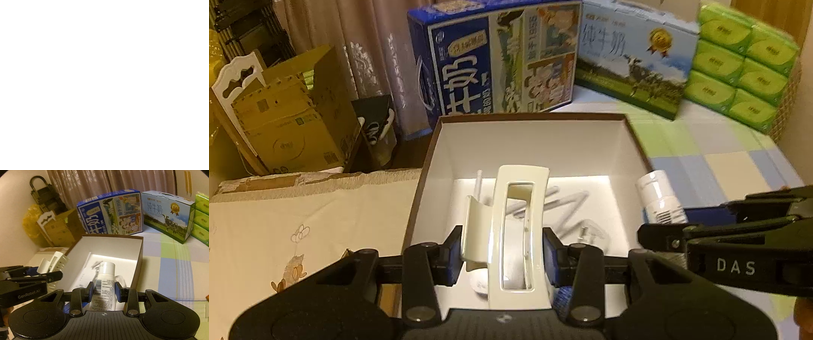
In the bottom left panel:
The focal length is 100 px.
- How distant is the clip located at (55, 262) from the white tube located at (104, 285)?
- 114 millimetres
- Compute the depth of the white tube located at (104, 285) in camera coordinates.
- 133 millimetres
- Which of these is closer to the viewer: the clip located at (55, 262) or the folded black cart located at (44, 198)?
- The clip
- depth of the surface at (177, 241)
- 376 millimetres
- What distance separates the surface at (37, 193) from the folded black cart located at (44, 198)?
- 173 millimetres
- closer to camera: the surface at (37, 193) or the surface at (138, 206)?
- The surface at (138, 206)
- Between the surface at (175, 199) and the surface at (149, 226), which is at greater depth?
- The surface at (149, 226)
